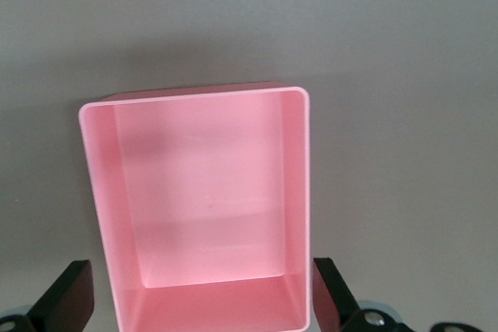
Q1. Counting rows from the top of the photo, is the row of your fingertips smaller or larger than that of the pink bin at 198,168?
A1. Larger

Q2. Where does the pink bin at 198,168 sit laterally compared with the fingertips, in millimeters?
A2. Left: 26 millimeters

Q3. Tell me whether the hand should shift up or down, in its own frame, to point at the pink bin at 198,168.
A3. Down

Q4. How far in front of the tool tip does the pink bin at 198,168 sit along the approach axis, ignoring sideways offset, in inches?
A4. Around 13.8 inches

